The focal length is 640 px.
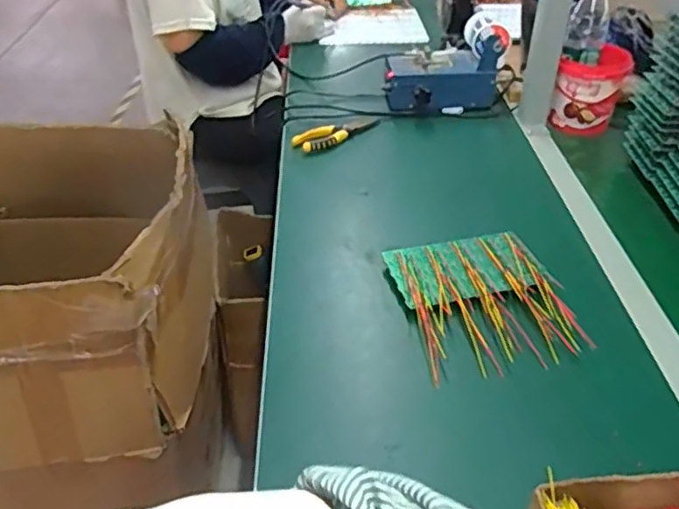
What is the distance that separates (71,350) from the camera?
750 mm

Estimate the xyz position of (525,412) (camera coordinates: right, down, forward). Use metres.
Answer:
(0.175, 0.149, 0.603)

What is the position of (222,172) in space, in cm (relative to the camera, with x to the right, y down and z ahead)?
(-27.4, -19.2, 150.1)

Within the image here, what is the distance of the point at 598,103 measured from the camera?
1.066 m

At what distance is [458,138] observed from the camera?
1064 mm

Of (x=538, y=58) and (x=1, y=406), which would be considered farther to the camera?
(x=538, y=58)

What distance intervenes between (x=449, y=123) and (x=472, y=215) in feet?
0.918

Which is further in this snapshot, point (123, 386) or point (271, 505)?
point (123, 386)

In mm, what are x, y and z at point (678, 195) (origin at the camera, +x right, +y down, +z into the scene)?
(462, -81, 872)

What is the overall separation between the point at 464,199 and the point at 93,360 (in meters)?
0.539

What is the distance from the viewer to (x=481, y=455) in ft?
1.853

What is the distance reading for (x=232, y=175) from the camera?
4.949 feet

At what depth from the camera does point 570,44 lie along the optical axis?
3.584ft

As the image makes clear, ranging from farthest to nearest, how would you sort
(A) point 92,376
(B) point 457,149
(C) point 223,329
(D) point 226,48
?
(D) point 226,48 > (C) point 223,329 > (B) point 457,149 > (A) point 92,376

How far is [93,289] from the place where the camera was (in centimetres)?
71.8

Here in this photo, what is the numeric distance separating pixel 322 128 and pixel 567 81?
41.4 centimetres

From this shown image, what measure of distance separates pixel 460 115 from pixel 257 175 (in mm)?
555

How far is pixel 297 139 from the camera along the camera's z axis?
40.42 inches

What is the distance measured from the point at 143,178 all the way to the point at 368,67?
0.477 m

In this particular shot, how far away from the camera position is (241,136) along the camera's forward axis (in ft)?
4.771

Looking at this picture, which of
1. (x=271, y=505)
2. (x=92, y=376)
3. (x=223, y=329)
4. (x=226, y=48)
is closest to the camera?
(x=271, y=505)

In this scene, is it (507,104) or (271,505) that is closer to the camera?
(271,505)

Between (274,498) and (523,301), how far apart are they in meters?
0.496
